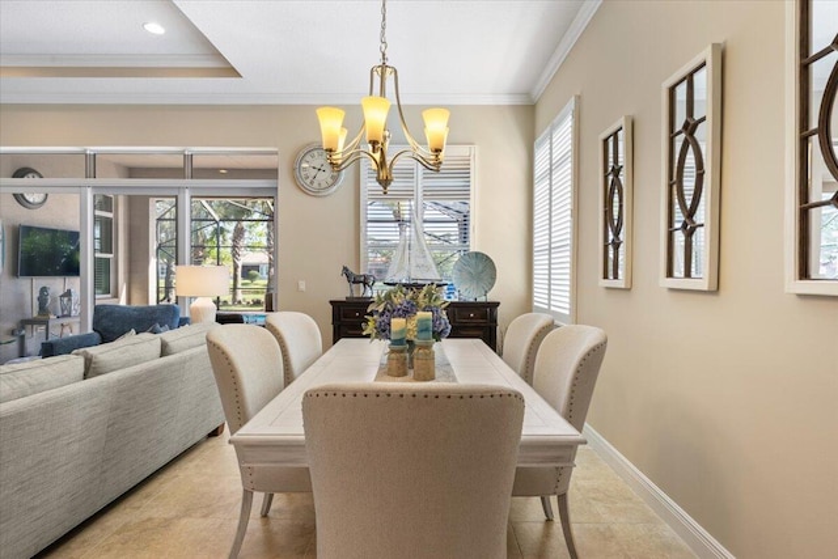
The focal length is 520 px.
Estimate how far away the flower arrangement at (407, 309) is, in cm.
214.3
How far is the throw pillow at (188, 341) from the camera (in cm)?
299.8
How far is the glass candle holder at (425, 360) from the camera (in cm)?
190.5
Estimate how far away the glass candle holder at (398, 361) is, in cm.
198.1
